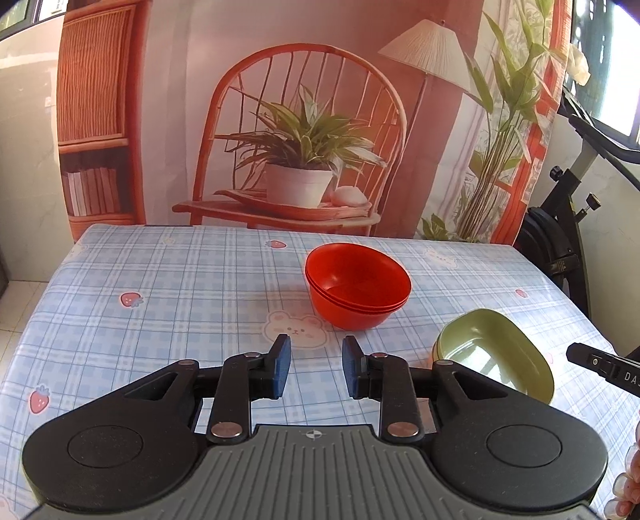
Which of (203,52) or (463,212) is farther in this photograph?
(463,212)

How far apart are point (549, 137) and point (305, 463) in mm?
1012

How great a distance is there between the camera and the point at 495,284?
0.471m

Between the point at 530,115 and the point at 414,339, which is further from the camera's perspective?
the point at 530,115

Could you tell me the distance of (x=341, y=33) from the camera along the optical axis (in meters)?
0.417

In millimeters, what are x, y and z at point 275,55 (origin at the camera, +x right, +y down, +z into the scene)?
(-68, -379, 425)

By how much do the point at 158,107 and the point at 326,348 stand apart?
0.494m

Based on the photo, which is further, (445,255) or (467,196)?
(467,196)

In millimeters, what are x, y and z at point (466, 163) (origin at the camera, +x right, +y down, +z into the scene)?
(380, -269, 645)

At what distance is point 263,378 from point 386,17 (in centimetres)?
62.1

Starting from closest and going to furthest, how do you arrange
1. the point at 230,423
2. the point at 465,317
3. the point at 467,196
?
the point at 230,423 < the point at 465,317 < the point at 467,196

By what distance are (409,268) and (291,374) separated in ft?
0.909

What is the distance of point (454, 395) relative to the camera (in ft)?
0.233

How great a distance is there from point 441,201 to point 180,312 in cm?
66.4

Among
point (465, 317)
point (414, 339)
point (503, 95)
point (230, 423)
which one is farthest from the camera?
point (503, 95)

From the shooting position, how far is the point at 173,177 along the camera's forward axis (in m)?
0.524

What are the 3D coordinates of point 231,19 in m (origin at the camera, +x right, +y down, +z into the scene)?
(-0.143, -0.432, 0.363)

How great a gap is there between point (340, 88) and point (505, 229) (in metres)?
0.656

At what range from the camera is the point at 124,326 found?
0.262 meters

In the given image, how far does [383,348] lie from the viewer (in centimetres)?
31.3

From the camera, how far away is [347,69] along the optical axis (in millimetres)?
463

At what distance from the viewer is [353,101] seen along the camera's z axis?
0.509m

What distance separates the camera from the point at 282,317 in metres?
0.324
